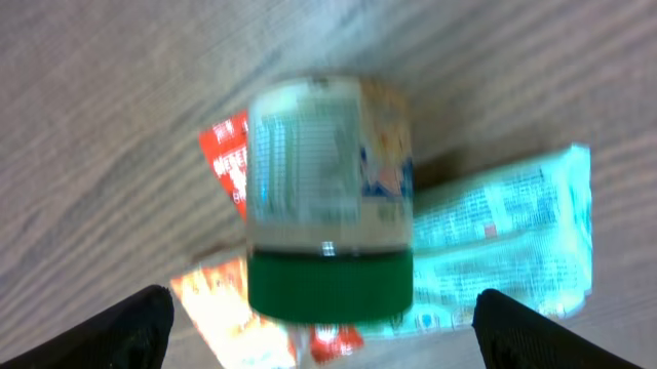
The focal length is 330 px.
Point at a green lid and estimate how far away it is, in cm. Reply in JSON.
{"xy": [339, 290], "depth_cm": 10.8}
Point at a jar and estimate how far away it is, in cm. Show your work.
Location: (330, 178)
Endpoints: (329, 77), (329, 323)
Apparent span = 323 - 77 = 246 px
Actual span ≈ 8.0 cm
Distance = focal length * actual span / apparent span = 330 * 8.0 / 246 = 10.7 cm
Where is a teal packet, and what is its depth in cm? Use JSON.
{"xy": [503, 220], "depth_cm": 15.4}
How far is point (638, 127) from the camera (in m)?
0.155
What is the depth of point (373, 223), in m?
0.111
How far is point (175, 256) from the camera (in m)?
0.212
